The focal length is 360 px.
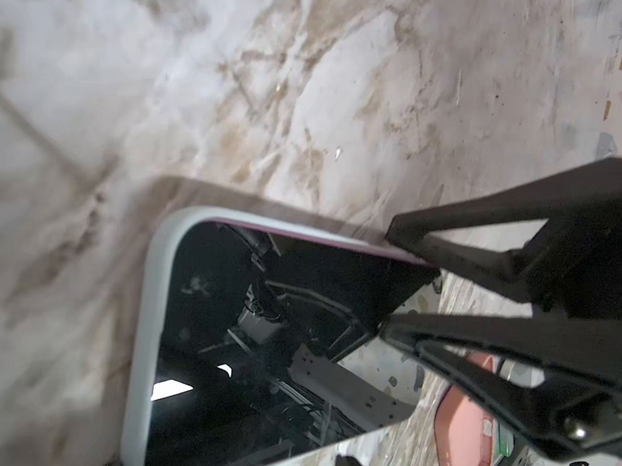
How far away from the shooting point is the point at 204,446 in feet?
0.306

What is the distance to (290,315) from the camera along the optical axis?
4.67 inches

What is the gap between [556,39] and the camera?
14.06 inches

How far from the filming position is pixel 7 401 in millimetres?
60

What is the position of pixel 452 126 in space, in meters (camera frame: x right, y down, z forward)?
(0.072, -0.051, 0.222)

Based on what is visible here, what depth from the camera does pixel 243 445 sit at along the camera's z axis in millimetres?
105

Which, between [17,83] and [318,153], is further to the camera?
[318,153]

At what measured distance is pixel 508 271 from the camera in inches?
7.27

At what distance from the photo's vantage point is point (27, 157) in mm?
63

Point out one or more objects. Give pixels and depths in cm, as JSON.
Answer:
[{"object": "pale gray phone case", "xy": [146, 330], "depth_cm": 8.1}]

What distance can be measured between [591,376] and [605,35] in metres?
0.506

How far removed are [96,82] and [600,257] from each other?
18.5cm

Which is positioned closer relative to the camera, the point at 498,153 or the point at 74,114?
the point at 74,114

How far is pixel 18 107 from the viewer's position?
62 millimetres

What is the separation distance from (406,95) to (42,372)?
0.173 m

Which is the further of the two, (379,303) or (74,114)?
(379,303)

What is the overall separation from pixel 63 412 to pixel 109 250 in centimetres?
3.8

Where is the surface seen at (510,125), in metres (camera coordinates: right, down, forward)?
(0.131, -0.067, 0.295)
